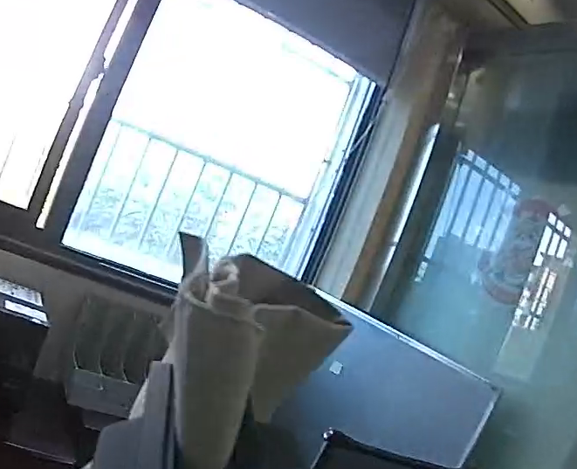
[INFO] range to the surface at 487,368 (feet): 4.8
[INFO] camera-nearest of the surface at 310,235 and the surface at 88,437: surface at 88,437
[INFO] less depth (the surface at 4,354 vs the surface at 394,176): surface at 4,354
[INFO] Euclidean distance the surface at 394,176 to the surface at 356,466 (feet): 3.5
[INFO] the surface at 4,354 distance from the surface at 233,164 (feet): 3.4
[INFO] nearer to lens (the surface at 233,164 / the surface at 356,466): surface at 356,466
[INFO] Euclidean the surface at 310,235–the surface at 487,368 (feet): 2.9
